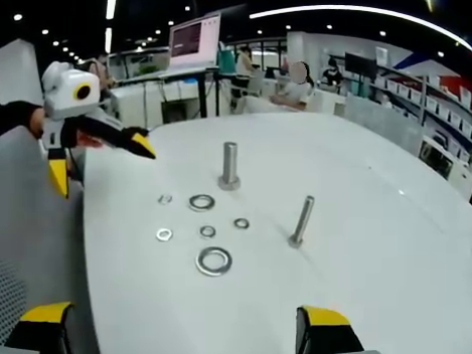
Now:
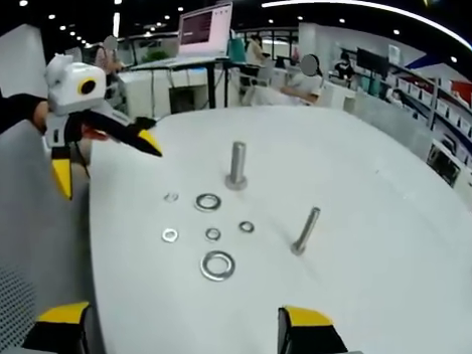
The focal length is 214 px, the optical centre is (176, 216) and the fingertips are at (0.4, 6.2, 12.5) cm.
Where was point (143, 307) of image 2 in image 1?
[137, 305]
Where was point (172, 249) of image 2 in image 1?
[167, 248]
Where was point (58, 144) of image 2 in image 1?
[55, 146]
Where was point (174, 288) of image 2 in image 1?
[169, 285]
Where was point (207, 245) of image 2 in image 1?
[202, 242]
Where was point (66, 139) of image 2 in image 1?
[62, 142]
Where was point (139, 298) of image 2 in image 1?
[133, 296]
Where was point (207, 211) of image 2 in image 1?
[201, 211]
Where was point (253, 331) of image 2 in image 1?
[252, 326]
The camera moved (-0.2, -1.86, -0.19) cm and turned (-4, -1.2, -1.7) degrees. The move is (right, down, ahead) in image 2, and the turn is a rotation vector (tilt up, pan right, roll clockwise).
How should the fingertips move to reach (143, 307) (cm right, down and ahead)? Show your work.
In image 1: (137, 305)
Lens distortion: small
With the camera's turn undone = (137, 305) rotated by (4, 1.2, 1.7) degrees = (140, 287)
Parallax in y = 287 - 307 = -20 px
Pixels from centre = 287 - 216 = 71 px
Depth = (focal length * move down - pixels from centre * move ahead) / parallax = (214 * (-1.86) - 71 * (-0.19)) / (-20) = (-398.04 - (-13.49)) / (-20) = -384.55 / (-20) = 19.2 cm
Right of the camera ~ -3.2 cm
Down from the camera ~ 8.8 cm
From the fingertips = (right, down, depth) - fingertips = (-3.2, 8.8, 19.2) - (0.4, 6.2, 12.5) = (-3.6, 2.6, 6.7) cm
Between the fingers? no
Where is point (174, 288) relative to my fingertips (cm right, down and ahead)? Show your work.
In image 1: (169, 285)
Lens distortion: small
With the camera's turn undone = (169, 285) rotated by (4, 1.2, 1.7) degrees = (172, 269)
Parallax in y = 269 - 288 = -19 px
Pixels from centre = 269 - 216 = 53 px
Depth = (focal length * move down - pixels from centre * move ahead) / parallax = (214 * (-1.86) - 53 * (-0.19)) / (-19) = (-398.04 - (-10.07)) / (-19) = -387.97 / (-19) = 20.4 cm
Right of the camera ~ -0.2 cm
Down from the camera ~ 7.1 cm
From the fingertips = (right, down, depth) - fingertips = (-0.2, 7.1, 20.4) - (0.4, 6.2, 12.5) = (-0.6, 0.9, 7.9) cm
Between the fingers? no
